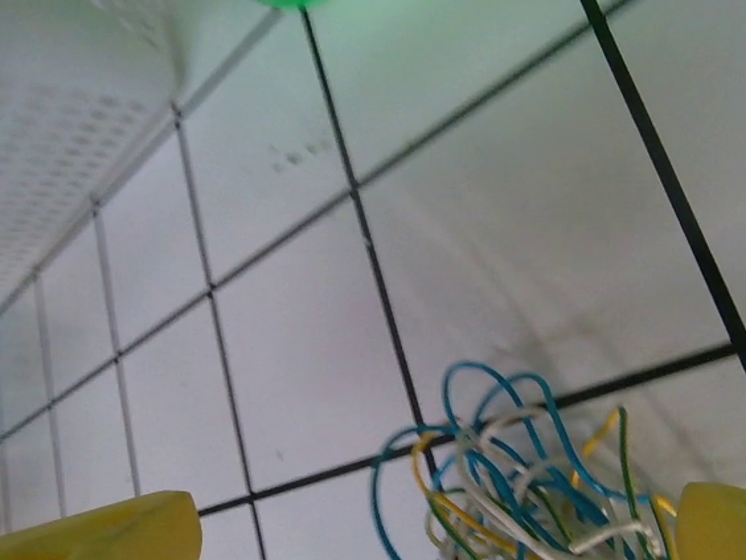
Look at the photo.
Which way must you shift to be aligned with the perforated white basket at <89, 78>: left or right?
Left.

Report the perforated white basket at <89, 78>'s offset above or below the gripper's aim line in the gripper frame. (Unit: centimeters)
Up by 6.7 centimeters.

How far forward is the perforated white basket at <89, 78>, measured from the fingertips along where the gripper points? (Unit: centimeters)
~18.5 centimeters.

